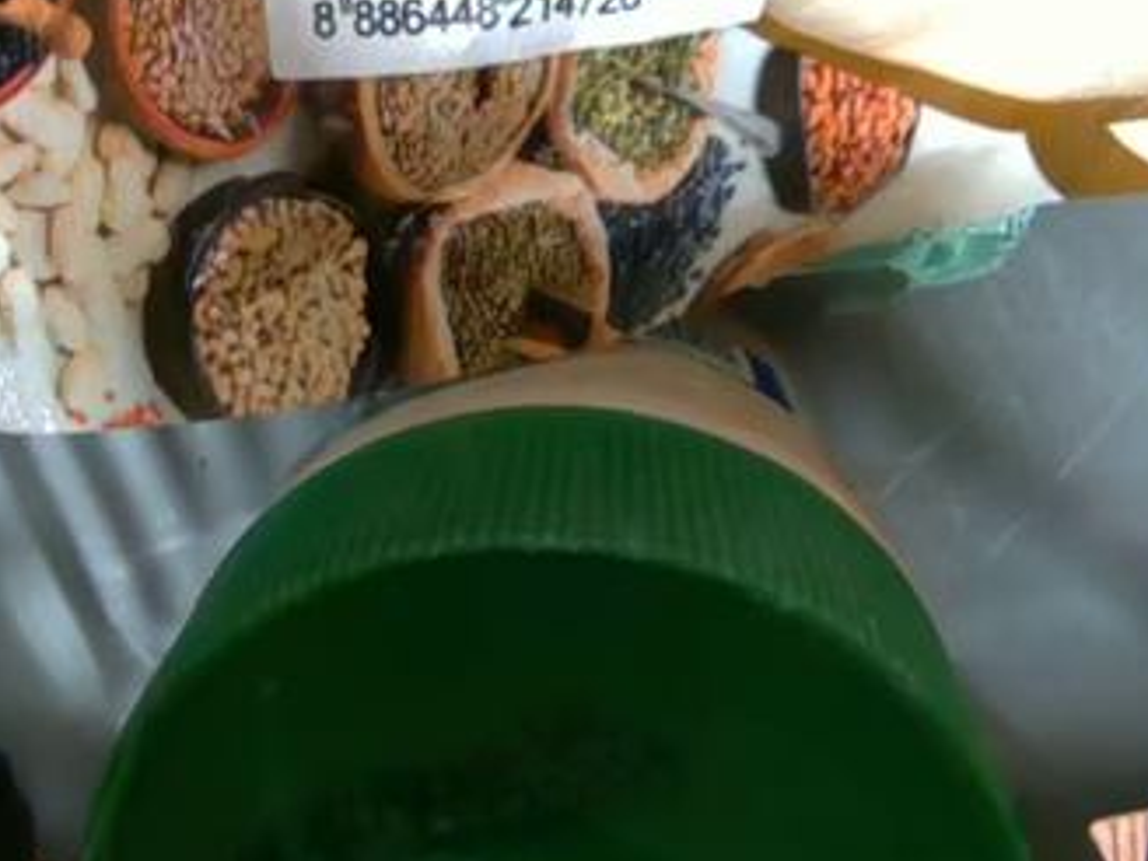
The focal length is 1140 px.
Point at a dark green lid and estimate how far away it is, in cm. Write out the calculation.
Position in the image: (547, 782)
Endpoints: (131, 724), (971, 724)
Apparent span = 971 - 131 = 840 px
Physical span ≈ 5.2 cm
Distance from the camera = focal length * physical span / apparent span = 1140 * 5.2 / 840 = 7.1 cm
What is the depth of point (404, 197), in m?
0.089
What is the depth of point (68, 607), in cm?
16.6
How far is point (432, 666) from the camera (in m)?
0.070
